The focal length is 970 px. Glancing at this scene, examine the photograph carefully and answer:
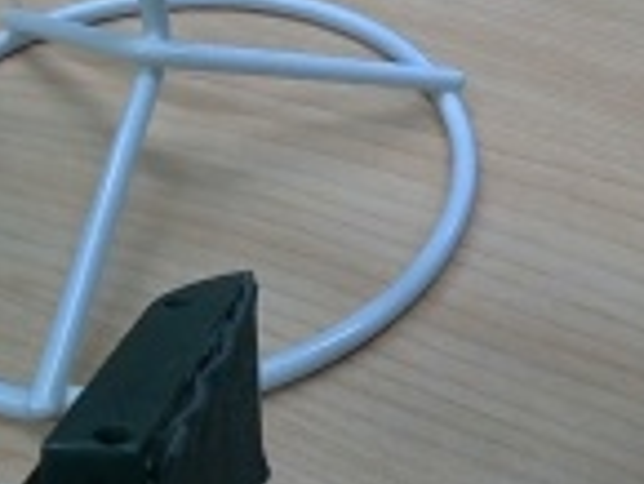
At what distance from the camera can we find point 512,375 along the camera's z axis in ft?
0.57

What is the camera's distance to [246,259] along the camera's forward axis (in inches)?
7.84

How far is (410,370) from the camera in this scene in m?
0.18

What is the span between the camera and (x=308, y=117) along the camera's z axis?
0.23m

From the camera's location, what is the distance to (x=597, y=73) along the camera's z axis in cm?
23.4

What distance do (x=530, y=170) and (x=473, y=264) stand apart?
1.23 inches

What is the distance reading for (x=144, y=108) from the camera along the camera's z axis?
19.9 cm

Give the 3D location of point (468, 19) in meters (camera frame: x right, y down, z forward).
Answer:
(0.039, -0.058, 0.254)

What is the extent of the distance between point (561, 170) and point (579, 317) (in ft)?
0.14

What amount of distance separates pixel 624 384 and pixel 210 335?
10.5cm

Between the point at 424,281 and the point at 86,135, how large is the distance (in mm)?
92

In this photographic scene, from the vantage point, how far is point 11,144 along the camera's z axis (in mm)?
230

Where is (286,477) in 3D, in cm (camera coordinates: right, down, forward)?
(-0.6, 4.0, 16.4)

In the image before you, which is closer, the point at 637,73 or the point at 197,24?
the point at 637,73

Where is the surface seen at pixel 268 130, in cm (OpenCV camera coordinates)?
(-1.1, -2.5, 22.7)

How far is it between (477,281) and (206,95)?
87mm

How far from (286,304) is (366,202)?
3.2 cm

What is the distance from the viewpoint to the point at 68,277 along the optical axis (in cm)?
18.4

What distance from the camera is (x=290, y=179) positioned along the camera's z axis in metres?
0.21
